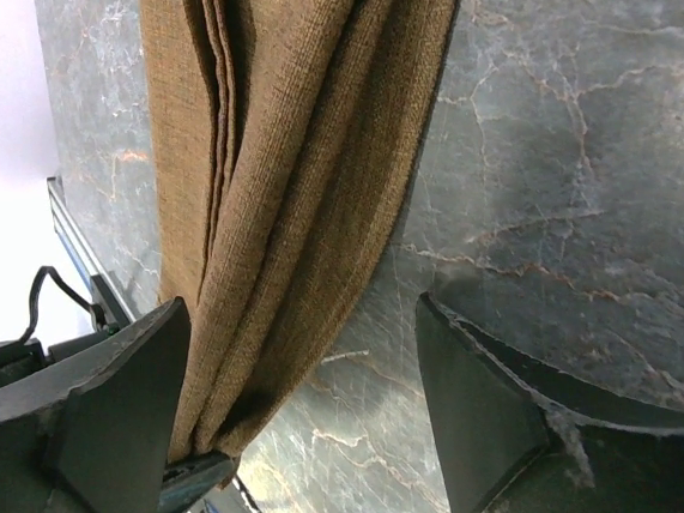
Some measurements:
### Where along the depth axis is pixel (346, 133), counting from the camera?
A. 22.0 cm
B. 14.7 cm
B.

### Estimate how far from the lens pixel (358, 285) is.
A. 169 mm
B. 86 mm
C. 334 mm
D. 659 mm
A.

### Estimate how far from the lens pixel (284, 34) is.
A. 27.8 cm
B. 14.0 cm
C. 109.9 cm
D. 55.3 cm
B.

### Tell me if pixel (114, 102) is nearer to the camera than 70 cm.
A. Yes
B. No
A.

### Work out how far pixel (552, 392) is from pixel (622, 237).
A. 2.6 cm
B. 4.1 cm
B.

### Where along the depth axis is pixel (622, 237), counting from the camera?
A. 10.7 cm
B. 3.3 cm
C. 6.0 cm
A.

